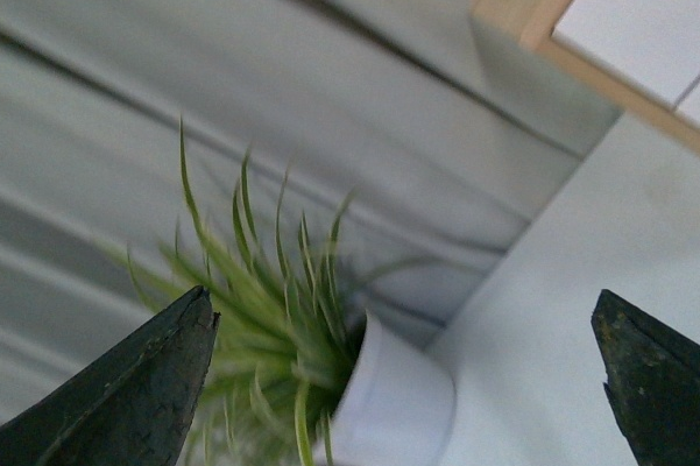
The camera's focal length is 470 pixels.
the thin-leaved plant fingertip range	440 millimetres
